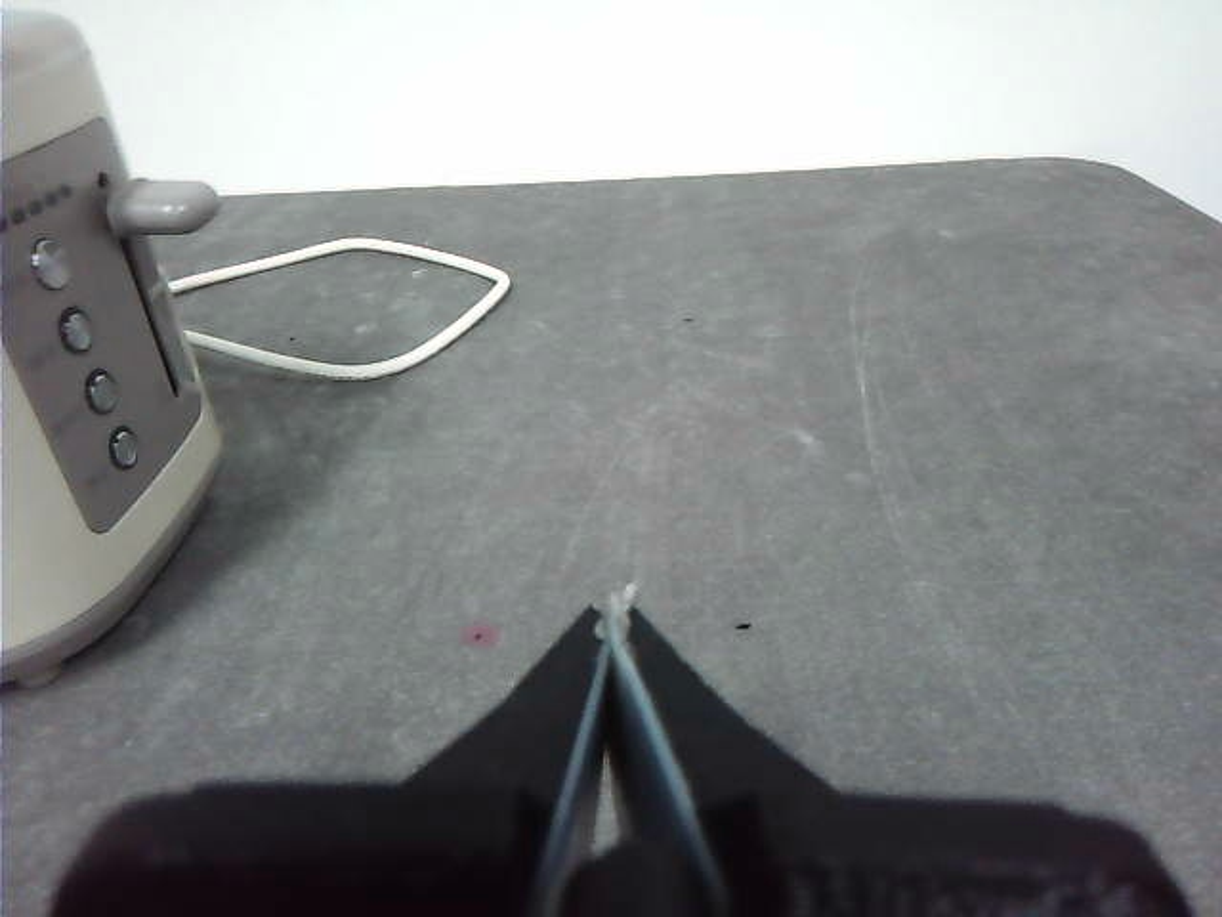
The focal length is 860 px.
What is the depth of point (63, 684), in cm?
27.8
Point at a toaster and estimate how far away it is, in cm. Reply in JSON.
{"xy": [111, 440], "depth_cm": 27.3}
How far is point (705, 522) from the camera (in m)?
0.336
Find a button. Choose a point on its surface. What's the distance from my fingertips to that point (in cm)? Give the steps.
Where the fingertips would meet: pixel (625, 621), depth: about 13.4 cm
Button: pixel (48, 258), depth: about 24.5 cm
Forward = object depth - fingertip depth = 24.5 - 13.4 = 11.1 cm
Right of the fingertips: about -16.4 cm
Down from the fingertips: about -8.2 cm
Total distance = sqrt(forward^2 + right^2 + down^2) = sqrt(11.1^2 + (-16.4)^2 + (-8.2)^2) = 21.4 cm
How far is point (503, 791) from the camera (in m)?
0.058
